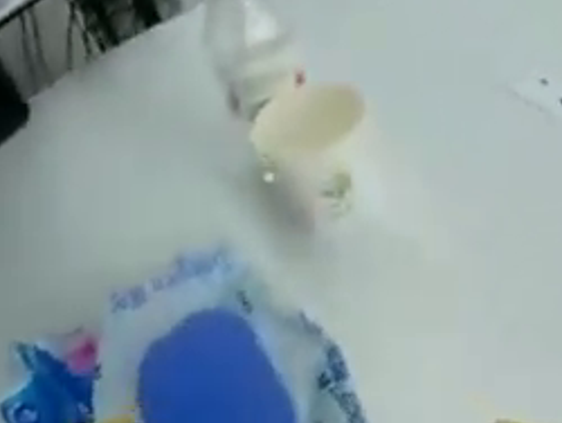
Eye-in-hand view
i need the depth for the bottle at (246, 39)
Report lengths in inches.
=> 10.8 inches or so.
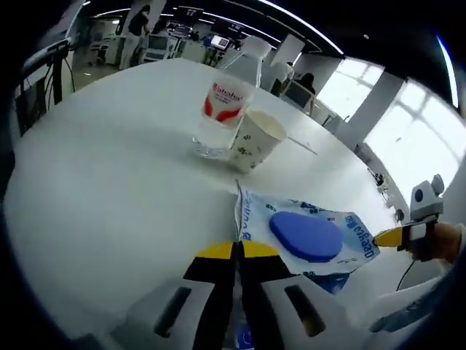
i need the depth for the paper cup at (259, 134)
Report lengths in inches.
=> 7.4 inches or so.
